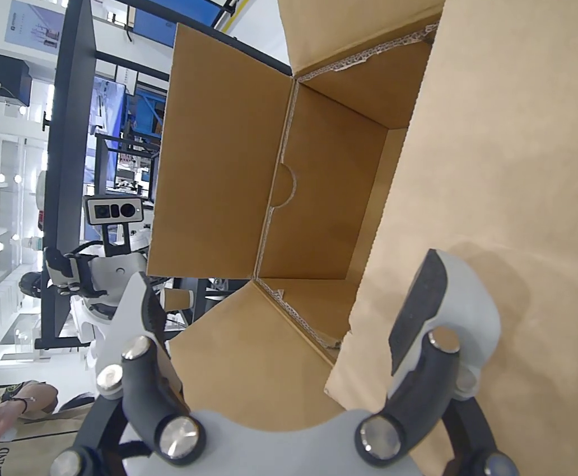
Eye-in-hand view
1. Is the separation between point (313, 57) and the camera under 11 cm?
Nope.
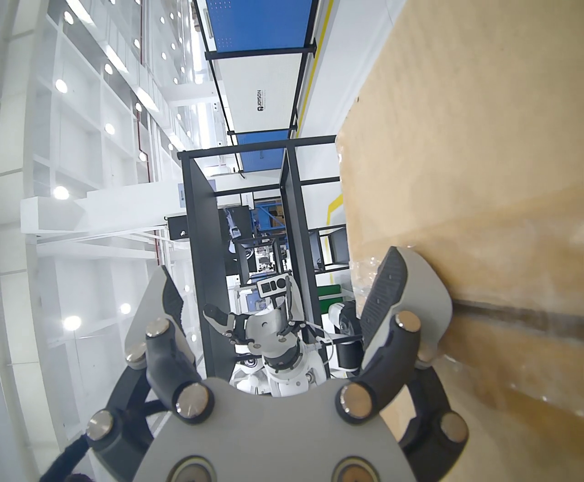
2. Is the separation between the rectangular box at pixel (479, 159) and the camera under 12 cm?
Yep.
